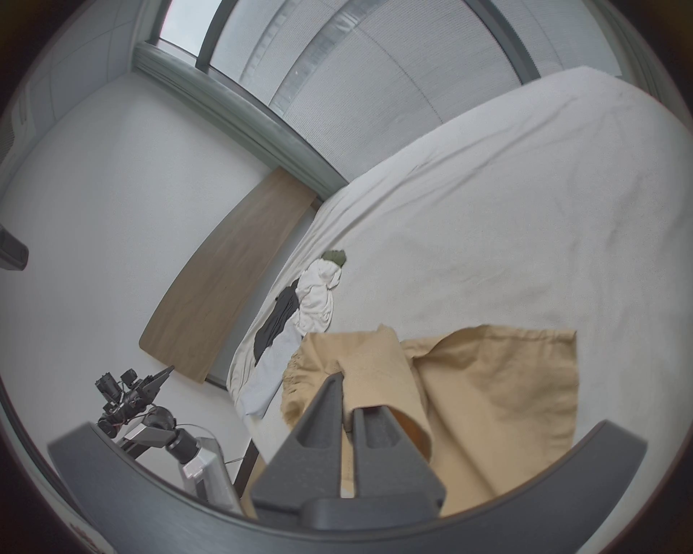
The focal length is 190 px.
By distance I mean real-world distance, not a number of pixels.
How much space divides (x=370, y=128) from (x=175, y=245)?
1.39 metres

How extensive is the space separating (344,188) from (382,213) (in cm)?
83.5

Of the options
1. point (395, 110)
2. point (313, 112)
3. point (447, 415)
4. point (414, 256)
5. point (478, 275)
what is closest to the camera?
point (447, 415)

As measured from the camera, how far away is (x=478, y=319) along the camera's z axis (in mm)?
210

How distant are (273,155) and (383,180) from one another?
954 millimetres

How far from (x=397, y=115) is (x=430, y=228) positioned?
1029mm

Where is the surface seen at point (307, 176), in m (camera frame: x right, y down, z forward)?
(-0.294, -0.771, 1.310)

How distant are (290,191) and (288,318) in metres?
1.09

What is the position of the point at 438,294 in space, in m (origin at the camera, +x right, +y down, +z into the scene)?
(0.150, 0.027, 0.282)

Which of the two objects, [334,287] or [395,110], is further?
[395,110]

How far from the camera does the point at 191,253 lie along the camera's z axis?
2.877 ft

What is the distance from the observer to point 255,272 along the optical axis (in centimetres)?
104.4

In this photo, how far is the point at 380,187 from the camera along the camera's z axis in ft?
2.48

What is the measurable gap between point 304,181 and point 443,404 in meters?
1.56

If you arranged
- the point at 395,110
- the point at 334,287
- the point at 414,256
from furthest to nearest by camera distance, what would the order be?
1. the point at 395,110
2. the point at 334,287
3. the point at 414,256

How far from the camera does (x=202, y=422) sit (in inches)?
27.67

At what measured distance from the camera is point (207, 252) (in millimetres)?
896

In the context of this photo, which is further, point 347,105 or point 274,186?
point 274,186

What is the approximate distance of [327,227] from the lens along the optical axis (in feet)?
3.11

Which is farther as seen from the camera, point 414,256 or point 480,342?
point 414,256

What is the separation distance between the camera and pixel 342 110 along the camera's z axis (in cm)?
97.0

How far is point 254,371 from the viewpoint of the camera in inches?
20.88

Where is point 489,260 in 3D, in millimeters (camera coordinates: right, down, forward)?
(218, -26, 240)
